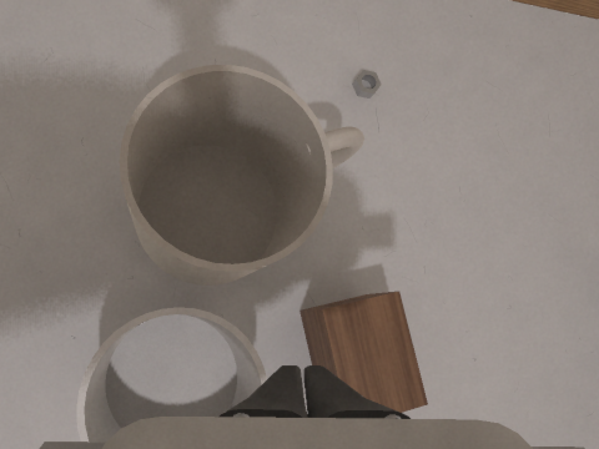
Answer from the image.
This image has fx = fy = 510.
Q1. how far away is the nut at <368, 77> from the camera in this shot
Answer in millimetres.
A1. approx. 355mm

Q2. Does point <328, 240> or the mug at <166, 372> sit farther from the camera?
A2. point <328, 240>

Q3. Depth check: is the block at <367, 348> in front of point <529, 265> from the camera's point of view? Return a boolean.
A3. true

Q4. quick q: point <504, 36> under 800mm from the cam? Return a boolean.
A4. true

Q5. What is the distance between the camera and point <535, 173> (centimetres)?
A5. approx. 38cm

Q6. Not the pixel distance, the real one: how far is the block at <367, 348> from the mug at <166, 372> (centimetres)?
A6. approx. 11cm

